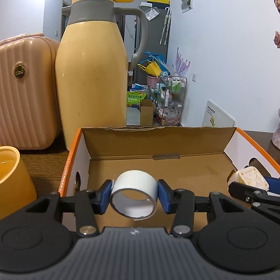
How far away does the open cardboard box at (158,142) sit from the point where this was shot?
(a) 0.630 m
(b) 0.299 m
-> (b)
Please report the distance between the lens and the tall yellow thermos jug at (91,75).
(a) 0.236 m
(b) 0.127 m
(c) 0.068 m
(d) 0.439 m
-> (a)
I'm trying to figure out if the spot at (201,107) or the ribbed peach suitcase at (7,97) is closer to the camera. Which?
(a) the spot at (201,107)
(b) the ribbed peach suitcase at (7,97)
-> (b)
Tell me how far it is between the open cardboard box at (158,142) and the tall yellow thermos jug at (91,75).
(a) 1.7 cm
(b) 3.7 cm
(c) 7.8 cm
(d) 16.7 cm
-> (d)
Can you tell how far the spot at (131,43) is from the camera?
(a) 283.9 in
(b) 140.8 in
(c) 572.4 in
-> (b)
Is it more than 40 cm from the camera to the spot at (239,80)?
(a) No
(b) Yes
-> (b)
